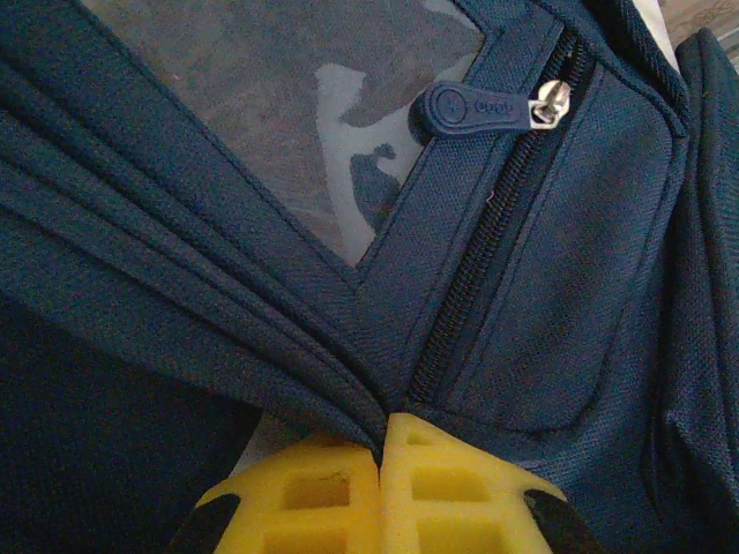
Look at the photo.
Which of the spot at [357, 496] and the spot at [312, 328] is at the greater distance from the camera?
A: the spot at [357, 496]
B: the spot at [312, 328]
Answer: B
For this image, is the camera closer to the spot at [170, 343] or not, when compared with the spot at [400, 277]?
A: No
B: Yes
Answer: B
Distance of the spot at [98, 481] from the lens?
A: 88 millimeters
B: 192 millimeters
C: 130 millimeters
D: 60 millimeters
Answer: A
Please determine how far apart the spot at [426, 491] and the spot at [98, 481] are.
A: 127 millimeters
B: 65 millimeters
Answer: B
